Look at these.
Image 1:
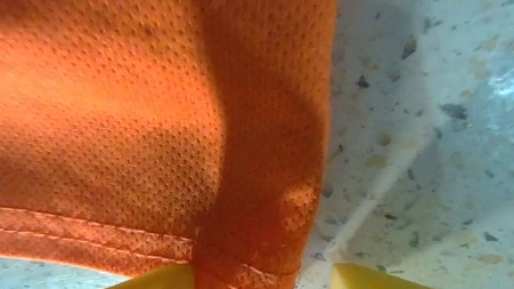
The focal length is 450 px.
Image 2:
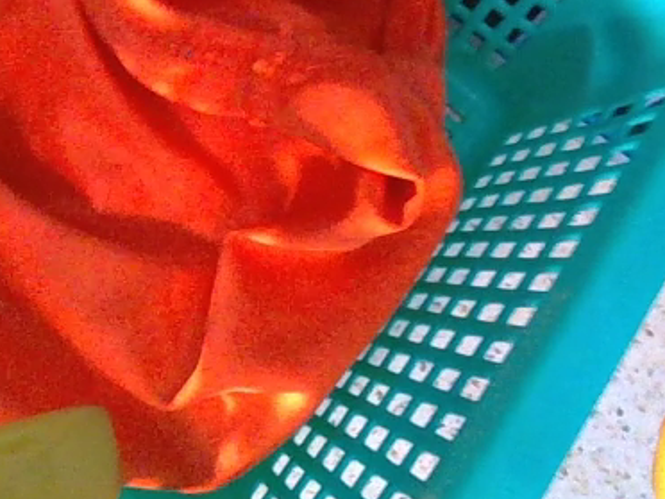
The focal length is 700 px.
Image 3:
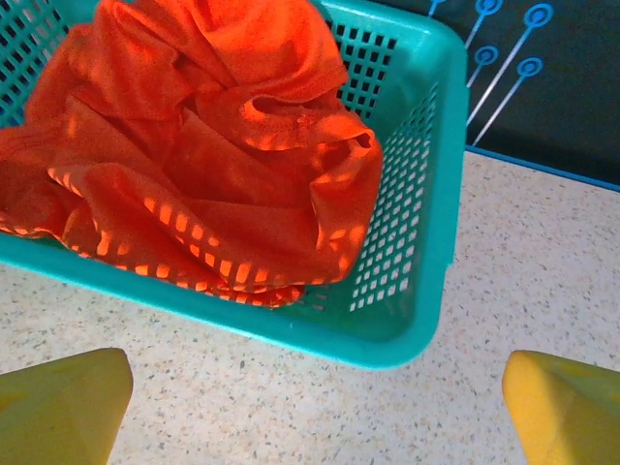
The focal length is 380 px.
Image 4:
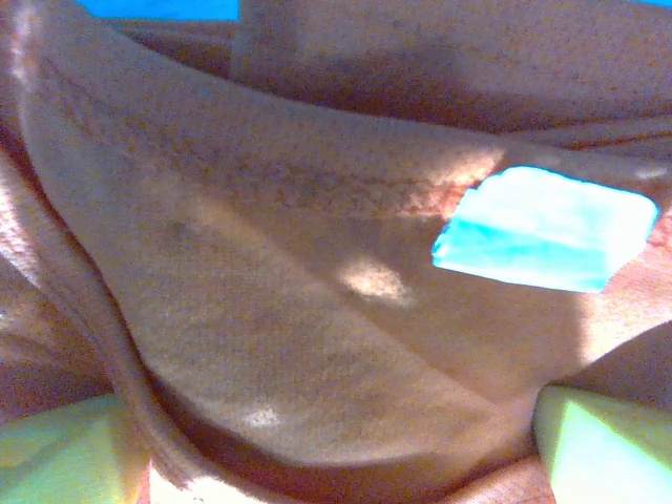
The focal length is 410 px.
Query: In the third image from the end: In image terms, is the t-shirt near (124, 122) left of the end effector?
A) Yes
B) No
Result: A)
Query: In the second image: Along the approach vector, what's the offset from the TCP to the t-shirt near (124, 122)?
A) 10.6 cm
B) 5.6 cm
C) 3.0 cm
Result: A)
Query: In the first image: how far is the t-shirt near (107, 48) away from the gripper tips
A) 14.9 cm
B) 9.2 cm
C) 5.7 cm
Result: C)
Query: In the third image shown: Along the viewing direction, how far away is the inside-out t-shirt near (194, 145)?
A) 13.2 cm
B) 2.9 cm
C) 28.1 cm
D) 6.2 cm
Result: C)
